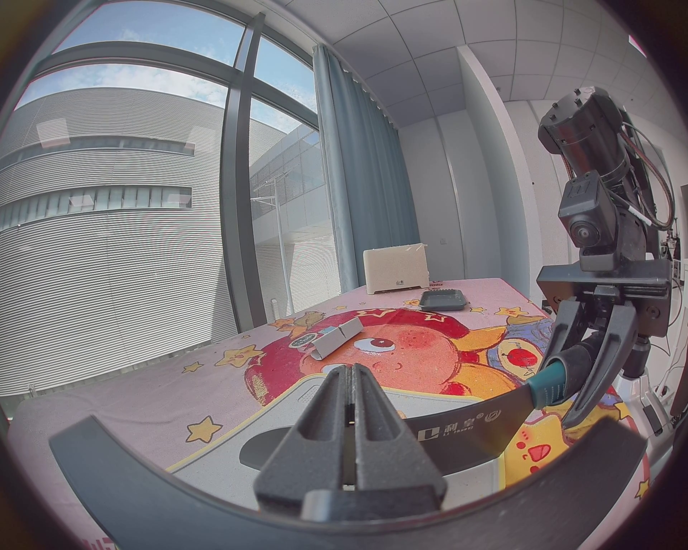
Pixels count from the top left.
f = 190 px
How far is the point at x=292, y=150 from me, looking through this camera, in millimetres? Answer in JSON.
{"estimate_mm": 1031}
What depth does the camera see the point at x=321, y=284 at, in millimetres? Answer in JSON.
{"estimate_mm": 1197}
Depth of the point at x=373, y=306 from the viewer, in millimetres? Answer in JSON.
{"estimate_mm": 491}
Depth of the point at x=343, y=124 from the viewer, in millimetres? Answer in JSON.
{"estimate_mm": 1065}
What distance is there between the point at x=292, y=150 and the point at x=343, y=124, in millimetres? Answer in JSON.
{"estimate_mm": 393}
